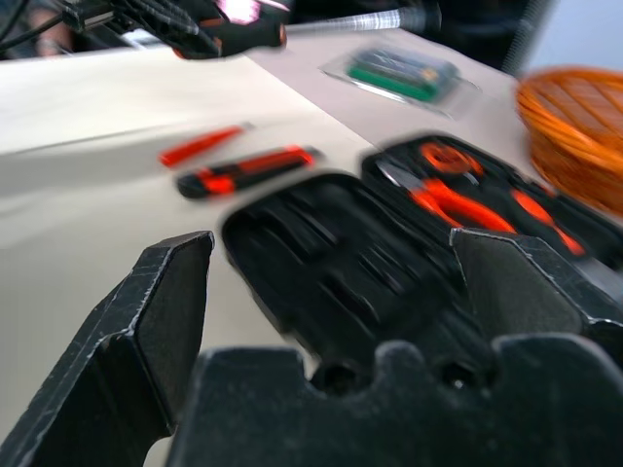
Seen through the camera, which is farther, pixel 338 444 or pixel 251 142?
pixel 251 142

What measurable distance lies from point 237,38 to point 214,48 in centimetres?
2.2

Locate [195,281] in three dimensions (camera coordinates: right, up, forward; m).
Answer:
(-0.025, -0.011, 0.086)

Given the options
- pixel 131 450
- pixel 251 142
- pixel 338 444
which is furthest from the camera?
pixel 251 142

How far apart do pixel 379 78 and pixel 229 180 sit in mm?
307

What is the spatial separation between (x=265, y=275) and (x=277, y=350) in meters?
0.21

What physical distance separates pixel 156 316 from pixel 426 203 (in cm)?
29.1

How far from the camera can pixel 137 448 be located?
6.2 centimetres

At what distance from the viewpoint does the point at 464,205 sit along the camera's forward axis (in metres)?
0.32

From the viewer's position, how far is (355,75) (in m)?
0.56

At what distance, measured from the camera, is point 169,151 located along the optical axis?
38.2 centimetres

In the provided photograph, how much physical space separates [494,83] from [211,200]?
0.51m

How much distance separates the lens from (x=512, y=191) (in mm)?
338

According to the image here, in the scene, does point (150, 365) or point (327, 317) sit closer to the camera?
point (150, 365)

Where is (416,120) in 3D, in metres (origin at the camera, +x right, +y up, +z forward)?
(0.137, 0.140, 0.487)

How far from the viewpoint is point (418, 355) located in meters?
0.05

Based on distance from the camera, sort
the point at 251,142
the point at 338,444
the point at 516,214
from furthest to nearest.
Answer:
the point at 251,142, the point at 516,214, the point at 338,444

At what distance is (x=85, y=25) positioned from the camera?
0.811 feet

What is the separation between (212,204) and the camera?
33.7cm

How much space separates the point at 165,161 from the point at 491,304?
349mm

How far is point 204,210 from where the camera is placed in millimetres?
330

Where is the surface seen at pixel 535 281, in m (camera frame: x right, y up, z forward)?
(0.040, -0.009, 0.068)
